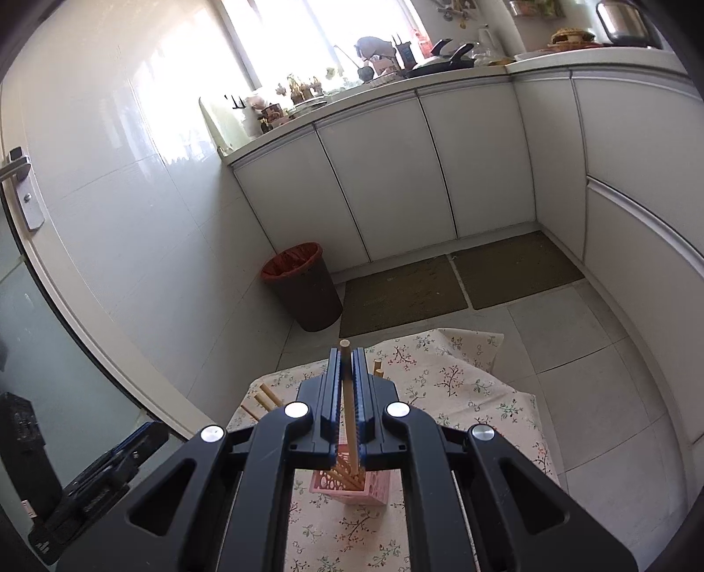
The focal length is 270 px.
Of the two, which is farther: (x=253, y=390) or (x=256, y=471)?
(x=253, y=390)

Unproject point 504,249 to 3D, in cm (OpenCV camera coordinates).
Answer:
(69.4, -18.5, 104.8)

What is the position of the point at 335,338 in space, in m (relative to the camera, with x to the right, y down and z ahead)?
(-0.045, 0.183, 1.040)

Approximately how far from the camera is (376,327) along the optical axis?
1.003m

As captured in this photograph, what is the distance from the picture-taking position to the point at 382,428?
0.246ft

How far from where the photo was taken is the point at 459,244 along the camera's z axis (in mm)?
1135

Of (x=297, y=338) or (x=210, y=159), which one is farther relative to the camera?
(x=297, y=338)

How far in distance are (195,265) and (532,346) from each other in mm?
1048

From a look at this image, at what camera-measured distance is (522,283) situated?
0.863 metres

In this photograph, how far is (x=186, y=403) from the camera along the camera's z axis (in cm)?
46.9

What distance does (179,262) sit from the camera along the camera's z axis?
2.224 ft

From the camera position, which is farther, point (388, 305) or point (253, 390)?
point (388, 305)

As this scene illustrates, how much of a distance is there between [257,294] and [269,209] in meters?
0.372

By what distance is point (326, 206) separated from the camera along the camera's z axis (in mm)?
1074

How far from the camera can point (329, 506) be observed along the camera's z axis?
0.319 meters

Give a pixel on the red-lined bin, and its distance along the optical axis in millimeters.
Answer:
(304, 286), 983 millimeters

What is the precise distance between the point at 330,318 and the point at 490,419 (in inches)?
32.43

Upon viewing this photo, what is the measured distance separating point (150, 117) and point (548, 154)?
136.7cm
